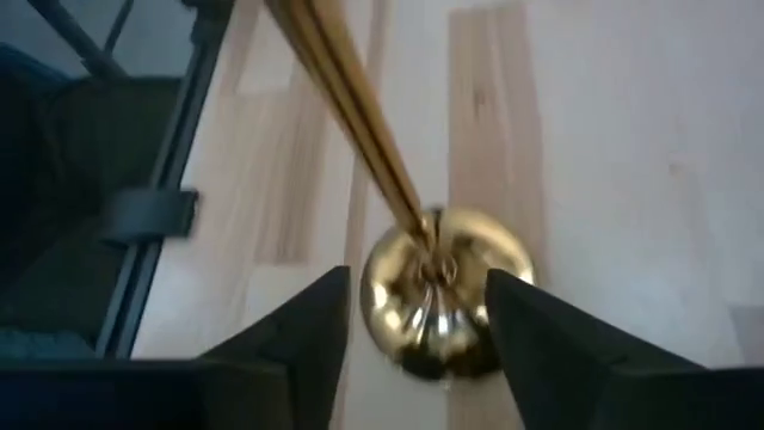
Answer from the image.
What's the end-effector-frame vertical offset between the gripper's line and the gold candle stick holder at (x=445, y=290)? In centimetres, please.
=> 1.0 down
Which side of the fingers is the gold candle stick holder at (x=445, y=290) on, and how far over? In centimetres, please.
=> 0.9 right
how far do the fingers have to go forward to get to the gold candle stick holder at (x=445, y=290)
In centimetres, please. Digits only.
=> 1.3
